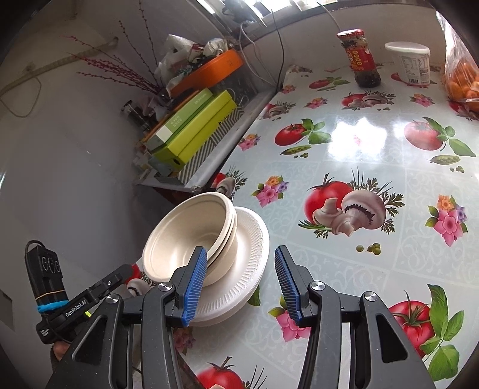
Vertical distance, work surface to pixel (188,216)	5.7 centimetres
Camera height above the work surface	18.0 centimetres
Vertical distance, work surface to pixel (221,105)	7.2 centimetres
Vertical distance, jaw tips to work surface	8.1 centimetres
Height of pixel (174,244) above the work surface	4.9 centimetres
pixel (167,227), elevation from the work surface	6.9 centimetres
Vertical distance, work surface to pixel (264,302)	0.0 centimetres
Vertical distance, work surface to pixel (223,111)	5.4 centimetres
